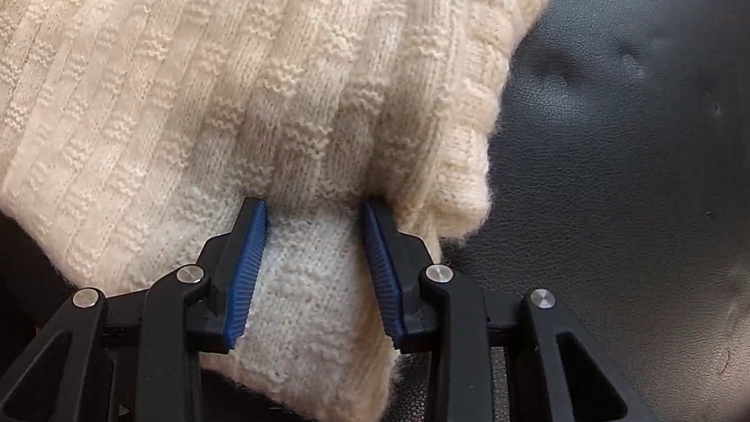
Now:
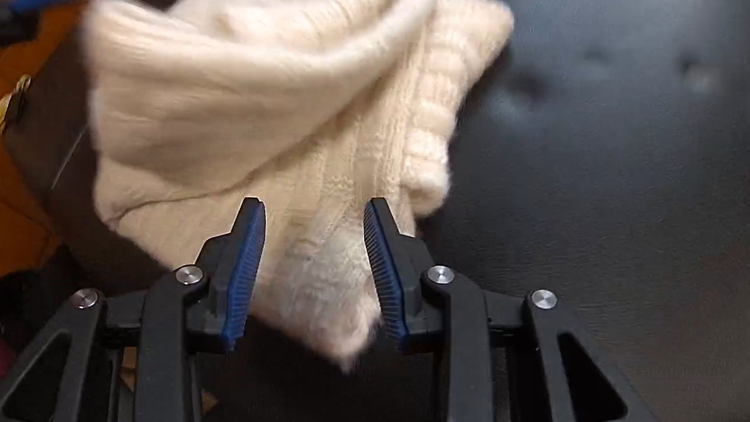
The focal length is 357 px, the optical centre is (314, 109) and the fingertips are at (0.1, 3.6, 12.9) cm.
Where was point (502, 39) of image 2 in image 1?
[546, 2]
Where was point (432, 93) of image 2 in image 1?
[479, 68]
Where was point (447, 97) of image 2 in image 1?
[496, 75]
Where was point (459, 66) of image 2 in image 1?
[510, 33]
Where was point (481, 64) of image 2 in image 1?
[528, 28]
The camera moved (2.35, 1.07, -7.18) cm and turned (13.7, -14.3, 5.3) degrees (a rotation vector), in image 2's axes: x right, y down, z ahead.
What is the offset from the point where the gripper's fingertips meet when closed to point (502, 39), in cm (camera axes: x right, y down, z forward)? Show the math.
Same point in image 1: (546, 2)
Lens distortion: too large to triangulate
Depth by eye ≈ 17.9 cm
Right of the camera ≈ 10.7 cm
Down from the camera ≈ -4.0 cm
From the fingertips = (right, down, depth) - fingertips = (10.7, -4.0, 17.9) - (0.1, 3.6, 12.9) = (10.6, -7.6, 5.0) cm
Would closing now pinch that exact spot? no
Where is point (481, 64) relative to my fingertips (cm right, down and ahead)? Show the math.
Same point in image 1: (528, 28)
Lens distortion: too large to triangulate
Depth by eye ≈ 17.5 cm
Right of the camera ≈ 8.9 cm
Down from the camera ≈ -2.4 cm
From the fingertips = (right, down, depth) - fingertips = (8.9, -2.4, 17.5) - (0.1, 3.6, 12.9) = (8.8, -6.0, 4.6) cm
Would closing now pinch that exact spot? no
